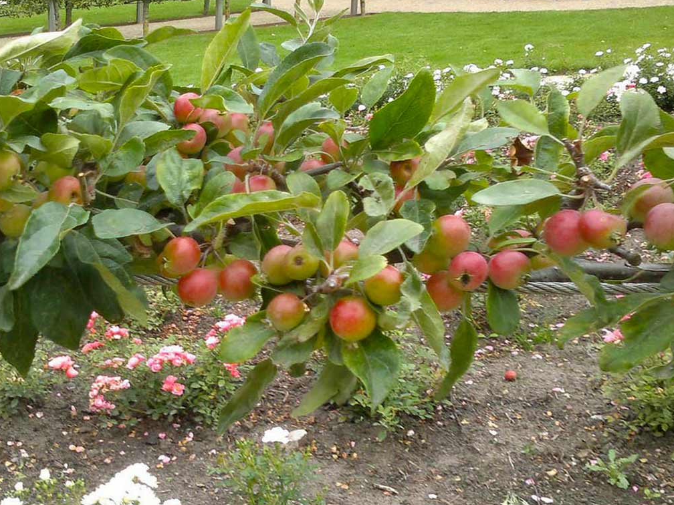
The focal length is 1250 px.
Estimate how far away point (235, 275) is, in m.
1.12
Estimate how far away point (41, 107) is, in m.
1.12
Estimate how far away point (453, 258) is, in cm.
115.3
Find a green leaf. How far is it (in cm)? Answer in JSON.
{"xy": [251, 206], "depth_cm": 98.9}
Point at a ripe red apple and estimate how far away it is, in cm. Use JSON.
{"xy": [352, 318], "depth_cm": 101.9}
